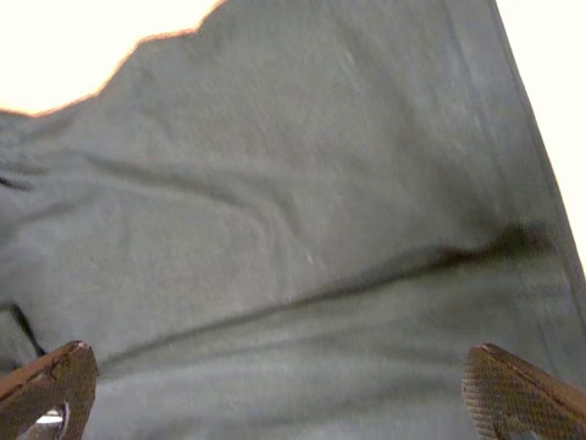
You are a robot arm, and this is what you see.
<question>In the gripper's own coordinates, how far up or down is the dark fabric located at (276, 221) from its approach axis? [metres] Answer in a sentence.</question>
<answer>In the gripper frame, the vertical correction needed to align with the dark fabric located at (276, 221) is 0.04 metres down.</answer>
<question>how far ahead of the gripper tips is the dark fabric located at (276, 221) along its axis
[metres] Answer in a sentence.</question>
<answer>Only counting the approach direction, the dark fabric located at (276, 221) is forward of the fingertip plane by 0.16 metres.</answer>
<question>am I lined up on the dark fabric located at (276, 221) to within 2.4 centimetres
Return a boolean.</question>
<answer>false</answer>
